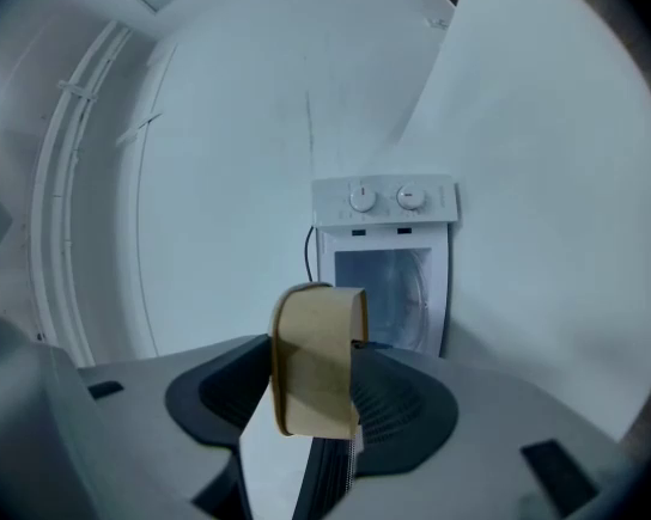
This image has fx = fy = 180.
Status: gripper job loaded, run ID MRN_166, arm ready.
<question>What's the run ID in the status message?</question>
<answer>MRN_166</answer>
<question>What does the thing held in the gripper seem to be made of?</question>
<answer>It seems to be made of paper or cardboard.</answer>
<question>From the camera, how far is the spot at (x=308, y=91)? No need to be exact.</question>
<answer>Roughly 587 mm</answer>
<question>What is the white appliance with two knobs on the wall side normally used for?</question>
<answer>It looks like a small oven or microwave, normally used for heating food.</answer>
<question>Who's farther from the camera here, the spot near (x=312, y=360) or the spot at (x=384, y=95)?</question>
<answer>The spot at (x=384, y=95)</answer>
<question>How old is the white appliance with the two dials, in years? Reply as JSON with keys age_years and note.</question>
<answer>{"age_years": null, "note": "can't tell the age from a photo"}</answer>
